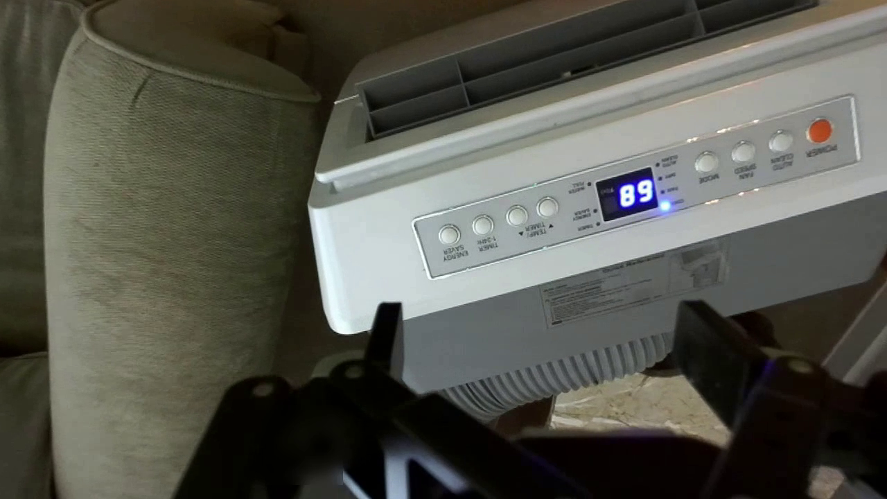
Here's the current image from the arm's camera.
Q: the display how wide
Give it in metres. A rough figure will do. Tell me briefly.
A: 0.04 m wide.
